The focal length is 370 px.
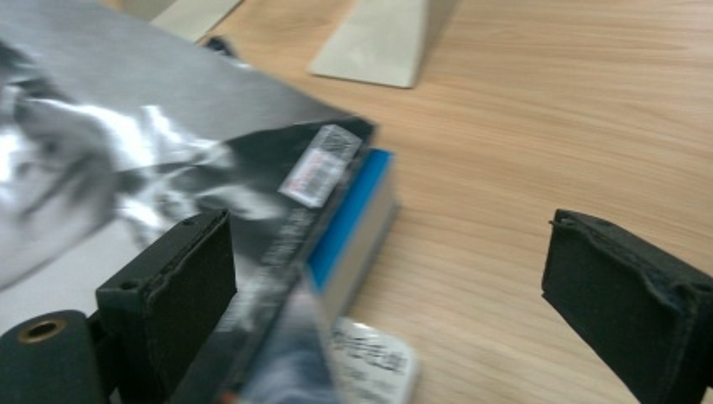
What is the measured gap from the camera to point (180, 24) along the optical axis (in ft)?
1.170

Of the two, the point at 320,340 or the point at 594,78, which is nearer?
the point at 320,340

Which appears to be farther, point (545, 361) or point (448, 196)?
point (448, 196)

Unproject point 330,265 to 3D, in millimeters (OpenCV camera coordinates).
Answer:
(-9, 23, 135)

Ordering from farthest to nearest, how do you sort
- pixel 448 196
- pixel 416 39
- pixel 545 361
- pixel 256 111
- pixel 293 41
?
1. pixel 293 41
2. pixel 416 39
3. pixel 448 196
4. pixel 256 111
5. pixel 545 361

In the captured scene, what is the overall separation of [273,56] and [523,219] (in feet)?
0.749

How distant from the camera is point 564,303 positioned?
8.4 centimetres

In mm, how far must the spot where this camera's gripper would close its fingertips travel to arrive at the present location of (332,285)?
40

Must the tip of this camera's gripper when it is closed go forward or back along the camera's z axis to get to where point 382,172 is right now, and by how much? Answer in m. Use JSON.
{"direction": "forward", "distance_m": 0.044}

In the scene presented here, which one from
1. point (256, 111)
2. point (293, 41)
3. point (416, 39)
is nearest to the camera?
point (256, 111)

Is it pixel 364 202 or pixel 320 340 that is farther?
pixel 364 202

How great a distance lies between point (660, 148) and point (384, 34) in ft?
0.633

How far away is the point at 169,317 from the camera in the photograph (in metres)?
0.064

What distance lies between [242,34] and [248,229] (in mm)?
256

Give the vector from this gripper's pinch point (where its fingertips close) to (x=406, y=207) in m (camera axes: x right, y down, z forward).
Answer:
(0.018, -0.003, 0.082)

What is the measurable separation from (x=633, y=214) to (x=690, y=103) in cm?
8.3

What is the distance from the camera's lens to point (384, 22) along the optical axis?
0.953ft

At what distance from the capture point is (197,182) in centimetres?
14.7

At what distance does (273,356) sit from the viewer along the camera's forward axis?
11.0cm

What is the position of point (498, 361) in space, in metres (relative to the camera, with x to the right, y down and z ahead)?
(0.057, 0.064, 0.146)

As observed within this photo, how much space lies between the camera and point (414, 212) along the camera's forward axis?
0.628 feet

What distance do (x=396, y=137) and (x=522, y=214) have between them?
8.5 cm

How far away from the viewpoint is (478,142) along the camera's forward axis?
209mm

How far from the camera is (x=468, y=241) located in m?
0.177

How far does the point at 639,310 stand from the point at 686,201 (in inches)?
5.80

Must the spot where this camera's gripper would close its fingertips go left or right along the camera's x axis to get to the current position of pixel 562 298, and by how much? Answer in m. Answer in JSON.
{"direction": "right", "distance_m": 0.039}

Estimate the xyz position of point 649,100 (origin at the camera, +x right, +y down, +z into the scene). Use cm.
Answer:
(16.4, -5.7, 20.2)
